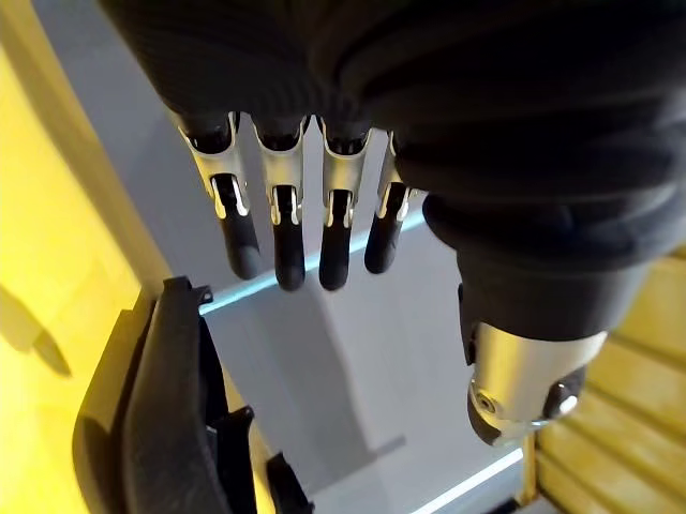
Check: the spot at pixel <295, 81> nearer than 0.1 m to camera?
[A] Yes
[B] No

[A] Yes

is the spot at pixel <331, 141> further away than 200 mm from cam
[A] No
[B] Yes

[A] No

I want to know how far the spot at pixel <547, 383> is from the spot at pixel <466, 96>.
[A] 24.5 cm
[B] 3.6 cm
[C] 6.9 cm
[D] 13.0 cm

[D] 13.0 cm

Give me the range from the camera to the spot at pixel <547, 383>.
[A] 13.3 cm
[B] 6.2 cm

[A] 13.3 cm

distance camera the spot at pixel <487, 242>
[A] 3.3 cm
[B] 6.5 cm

[B] 6.5 cm

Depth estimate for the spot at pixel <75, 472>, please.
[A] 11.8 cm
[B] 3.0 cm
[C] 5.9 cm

[A] 11.8 cm

